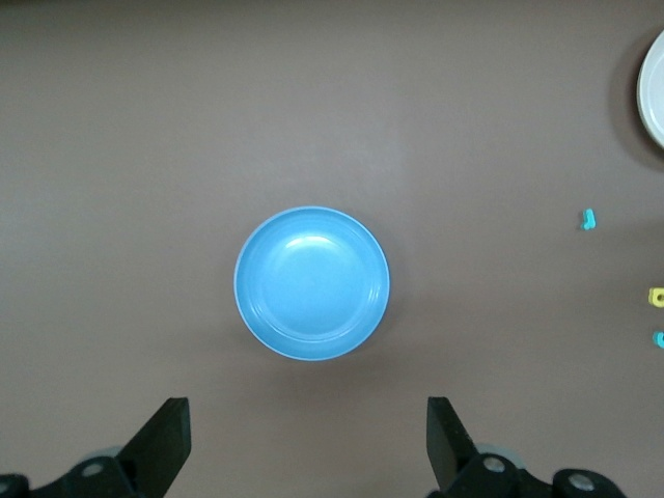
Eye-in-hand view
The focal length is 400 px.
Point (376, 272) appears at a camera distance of 0.52 metres.
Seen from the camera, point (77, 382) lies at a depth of 0.54 metres.
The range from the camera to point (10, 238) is 0.53 metres.
